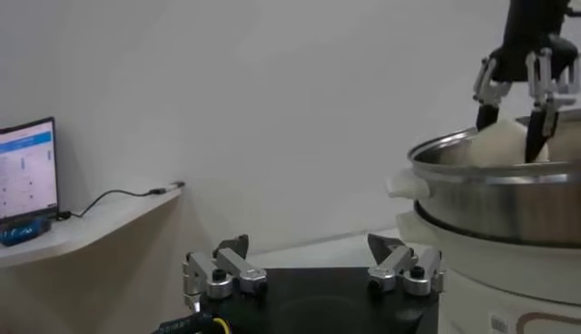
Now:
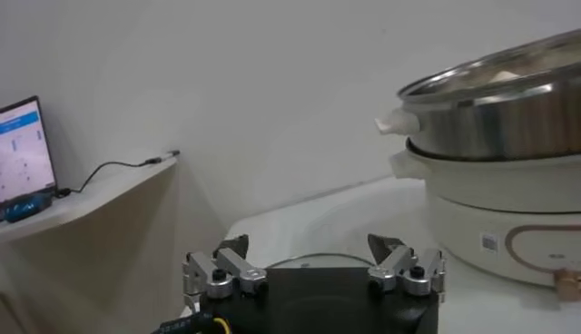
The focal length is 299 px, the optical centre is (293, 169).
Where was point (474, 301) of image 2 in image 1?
out of view
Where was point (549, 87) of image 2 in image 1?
[566, 177]
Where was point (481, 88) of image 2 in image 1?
[495, 168]
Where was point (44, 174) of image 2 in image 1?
[48, 194]
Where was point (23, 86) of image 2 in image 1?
[42, 107]
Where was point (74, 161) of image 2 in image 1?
[80, 183]
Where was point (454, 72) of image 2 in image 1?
[464, 134]
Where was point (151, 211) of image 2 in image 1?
[148, 241]
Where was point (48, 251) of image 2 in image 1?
[38, 272]
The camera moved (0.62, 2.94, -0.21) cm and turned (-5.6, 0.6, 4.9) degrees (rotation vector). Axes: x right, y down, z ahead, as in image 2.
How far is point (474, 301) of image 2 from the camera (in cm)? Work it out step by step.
In image 1: out of view, so can't triangulate
Estimated depth ~ 31.5 cm
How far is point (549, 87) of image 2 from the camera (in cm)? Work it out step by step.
In image 1: (566, 177)
Lens distortion: small
With the camera's turn undone = (566, 177) rotated by (5.6, -0.6, -4.9) degrees = (560, 125)
Disparity in y = 125 - 87 = 38 px
Pixels from centre = 125 - 169 = -44 px
Depth = (focal length * move down - pixels from centre * move ahead) / disparity = (299 * 2.94 - (-44) * (-0.21)) / 38 = (879.06 - 9.24) / 38 = 869.82 / 38 = 22.9 cm
